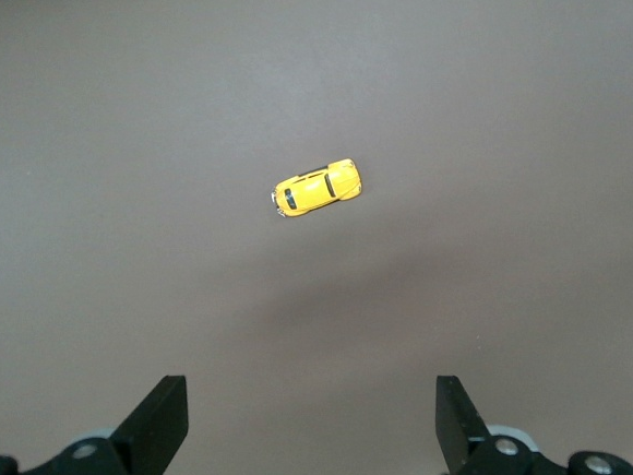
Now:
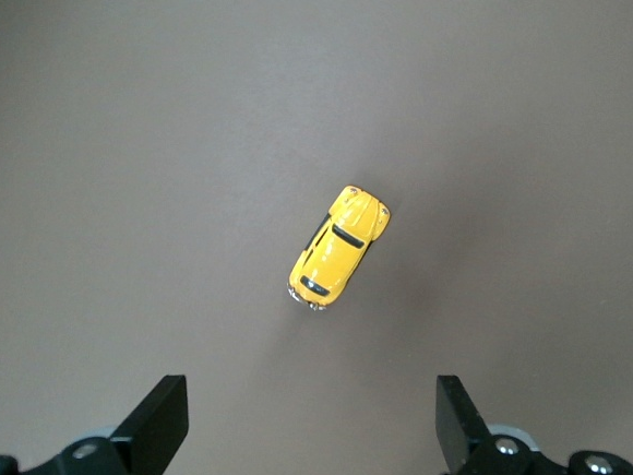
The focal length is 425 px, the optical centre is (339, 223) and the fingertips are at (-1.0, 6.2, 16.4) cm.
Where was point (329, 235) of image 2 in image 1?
[320, 177]
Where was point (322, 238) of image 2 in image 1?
[314, 176]
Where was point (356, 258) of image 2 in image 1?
[326, 200]
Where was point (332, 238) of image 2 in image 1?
[320, 180]
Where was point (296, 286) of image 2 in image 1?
[278, 192]
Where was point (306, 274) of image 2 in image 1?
[290, 189]
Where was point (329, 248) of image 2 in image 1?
[314, 184]
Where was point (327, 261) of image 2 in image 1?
[309, 191]
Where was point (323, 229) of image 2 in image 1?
[317, 172]
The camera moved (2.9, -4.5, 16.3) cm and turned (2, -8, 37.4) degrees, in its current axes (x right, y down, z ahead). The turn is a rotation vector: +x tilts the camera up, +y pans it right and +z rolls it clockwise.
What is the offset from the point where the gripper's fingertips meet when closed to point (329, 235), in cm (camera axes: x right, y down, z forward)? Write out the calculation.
Match in image 1: (320, 177)
Lens distortion: small
With the camera's turn undone = (320, 177) rotated by (-2, 8, -37.4) degrees = (356, 193)
Shift in y = 193 − 235 = -42 px
Pixels from centre = 193 − 223 = -30 px
Depth = (focal length × move down − pixels from centre × move ahead) ÷ shift = (425 × (-4.5) − (-30) × 16.3) ÷ (-42) = (-1912.5 − (-489)) ÷ (-42) = -1423.5 ÷ (-42) = 33.9 cm
Right of the camera = (x − centre x) × depth ÷ focal length = (329 − 339) × 33.9 ÷ 425 = -0.8 cm
Down from the camera = (y − centre y) × depth ÷ focal length = (235 − 223) × 33.9 ÷ 425 = 1.0 cm
From the fingertips = (right, down, depth) − fingertips = (-0.8, 1.0, 33.9) − (-1.0, 6.2, 16.4) = (0.2, -5.2, 17.5) cm
Would closing now pinch that exact spot? no
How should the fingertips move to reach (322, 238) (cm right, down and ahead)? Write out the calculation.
Match in image 1: (314, 176)
Lens distortion: small
With the camera's turn undone = (314, 176) rotated by (-2, 8, -37.4) degrees = (351, 196)
Shift in y = 196 − 238 = -42 px
Pixels from centre = 196 − 223 = -27 px
Depth = (focal length × move down − pixels from centre × move ahead) ÷ shift = (425 × (-4.5) − (-27) × 16.3) ÷ (-42) = (-1912.5 − (-440.1)) ÷ (-42) = -1472.4 ÷ (-42) = 35.1 cm
Right of the camera = (x − centre x) × depth ÷ focal length = (322 − 339) × 35.1 ÷ 425 = -1.4 cm
Down from the camera = (y − centre y) × depth ÷ focal length = (238 − 223) × 35.1 ÷ 425 = 1.2 cm
From the fingertips = (right, down, depth) − fingertips = (-1.4, 1.2, 35.1) − (-1.0, 6.2, 16.4) = (-0.4, -5.0, 18.7) cm
Would closing now pinch that exact spot? no
